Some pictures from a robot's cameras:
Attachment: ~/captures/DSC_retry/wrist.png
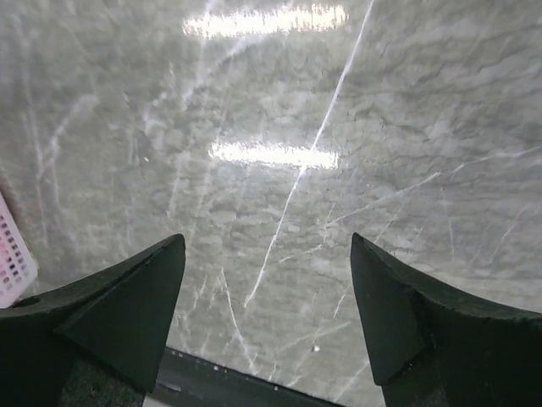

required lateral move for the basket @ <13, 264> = left
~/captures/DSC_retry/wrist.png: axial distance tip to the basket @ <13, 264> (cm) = 12.7
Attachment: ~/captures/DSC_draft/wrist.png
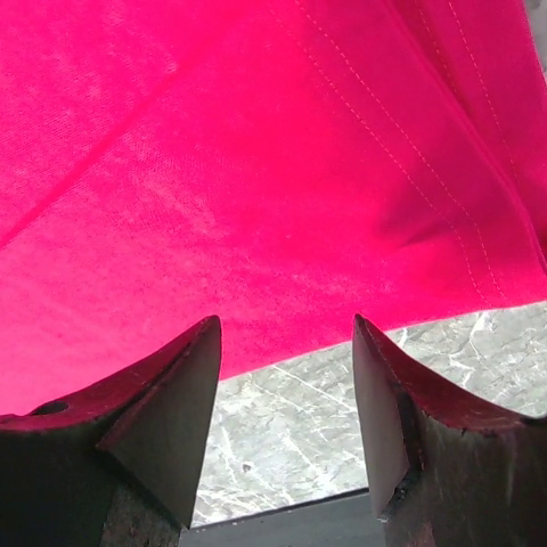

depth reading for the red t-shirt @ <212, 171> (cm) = 14.5
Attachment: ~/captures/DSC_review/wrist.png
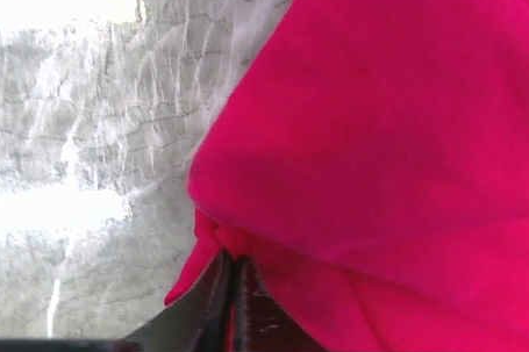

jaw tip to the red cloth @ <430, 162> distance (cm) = 6.9
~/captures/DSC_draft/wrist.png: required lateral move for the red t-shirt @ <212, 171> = left
